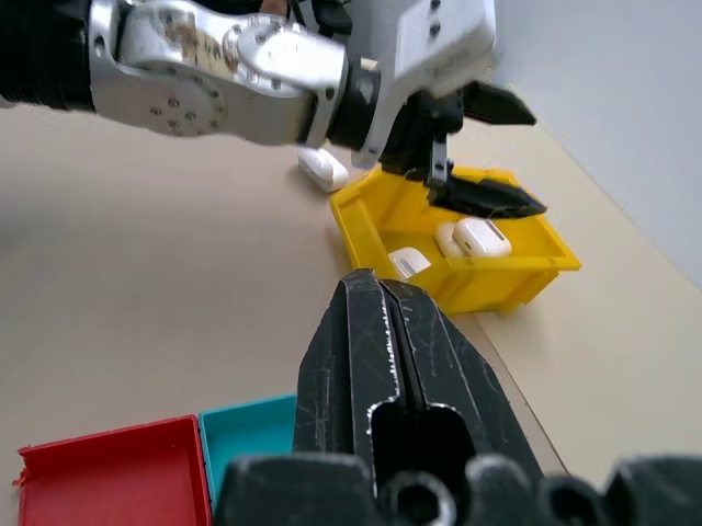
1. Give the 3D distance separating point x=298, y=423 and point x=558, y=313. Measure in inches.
Best guess: 17.0 inches.
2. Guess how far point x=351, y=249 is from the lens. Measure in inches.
That's 13.5 inches.
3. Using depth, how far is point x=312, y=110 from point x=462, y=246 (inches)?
8.0 inches or so.
